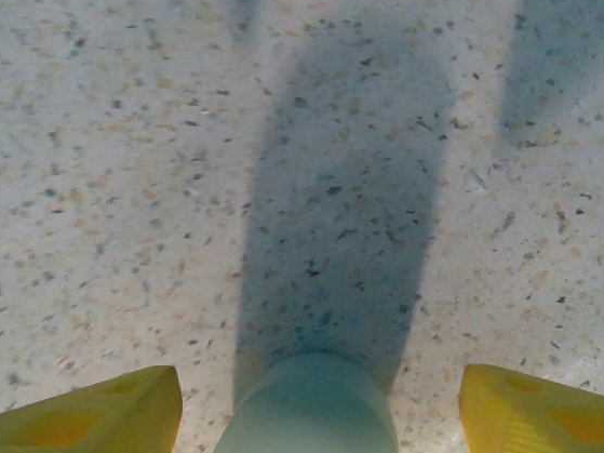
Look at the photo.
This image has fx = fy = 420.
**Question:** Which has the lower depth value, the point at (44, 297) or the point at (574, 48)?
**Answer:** the point at (574, 48)

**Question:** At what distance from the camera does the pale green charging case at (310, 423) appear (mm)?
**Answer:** approximately 89 millimetres

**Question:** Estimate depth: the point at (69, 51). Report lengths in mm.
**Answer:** approximately 120 millimetres

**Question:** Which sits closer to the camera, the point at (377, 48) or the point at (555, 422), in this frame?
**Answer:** the point at (555, 422)

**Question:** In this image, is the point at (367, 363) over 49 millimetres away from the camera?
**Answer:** yes

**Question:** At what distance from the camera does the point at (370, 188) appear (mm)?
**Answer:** approximately 109 millimetres

